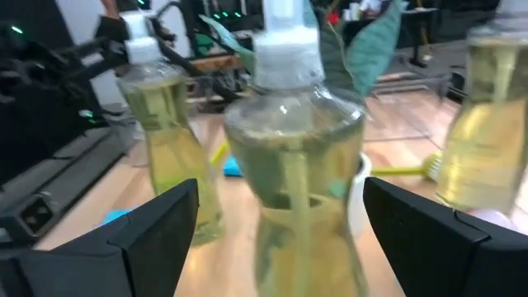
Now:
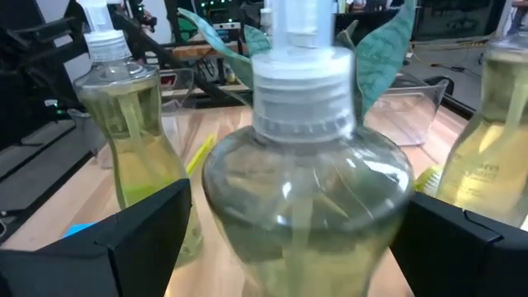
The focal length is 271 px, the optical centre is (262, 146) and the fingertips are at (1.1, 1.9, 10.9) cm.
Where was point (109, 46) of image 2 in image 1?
[145, 50]
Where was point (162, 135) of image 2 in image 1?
[188, 128]
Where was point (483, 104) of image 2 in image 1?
[470, 87]
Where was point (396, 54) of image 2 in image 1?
[386, 46]
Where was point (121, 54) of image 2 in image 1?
[155, 57]
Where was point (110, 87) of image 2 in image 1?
[147, 83]
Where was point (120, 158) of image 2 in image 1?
[154, 150]
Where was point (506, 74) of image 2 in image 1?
[488, 57]
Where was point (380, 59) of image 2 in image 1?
[373, 51]
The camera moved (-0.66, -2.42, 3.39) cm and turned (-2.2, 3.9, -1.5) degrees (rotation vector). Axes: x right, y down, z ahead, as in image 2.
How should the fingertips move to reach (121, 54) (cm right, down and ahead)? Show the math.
In image 1: (155, 57)
Lens distortion: small
Corrected for the turn = (155, 57) rotated by (2.2, -3.9, 1.5) degrees = (134, 39)
Disparity in y = 39 − 54 = -15 px
Pixels from centre = 39 − 146 = -107 px
Depth = (focal length × move down − pixels from centre × move ahead) ÷ disparity = (271 × (-2.42) − (-107) × 3.39) ÷ (-15) = (-655.82 − (-362.73)) ÷ (-15) = -293.09 ÷ (-15) = 19.5 cm
Right of the camera = (x − centre x) × depth ÷ focal length = (121 − 262) × 19.5 ÷ 271 = -10.1 cm
Down from the camera = (y − centre y) × depth ÷ focal length = (54 − 146) × 19.5 ÷ 271 = -6.6 cm
From the fingertips = (right, down, depth) − fingertips = (-10.1, -6.6, 19.5) − (1.1, 1.9, 10.9) = (-11.2, -8.5, 8.6) cm
Between the fingers? no
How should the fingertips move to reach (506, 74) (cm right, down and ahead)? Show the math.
In image 1: (488, 57)
Lens distortion: small
Corrected for the turn = (488, 57) rotated by (2.2, -3.9, 1.5) degrees = (463, 56)
Disparity in x = 463 − 506 = -43 px
Pixels from centre = 463 − 262 = 201 px
Depth = (focal length × move right − pixels from centre × move ahead) ÷ disparity = (271 × (-0.66) − 201 × 3.39) ÷ (-43) = (-178.86 − 681.39) ÷ (-43) = -860.25 ÷ (-43) = 20.0 cm
Right of the camera ≈ 18.3 cm
Down from the camera ≈ -5.4 cm
From the fingertips = (right, down, depth) − fingertips = (18.3, -5.4, 20.0) − (1.1, 1.9, 10.9) = (17.2, -7.3, 9.1) cm
Between the fingers? no
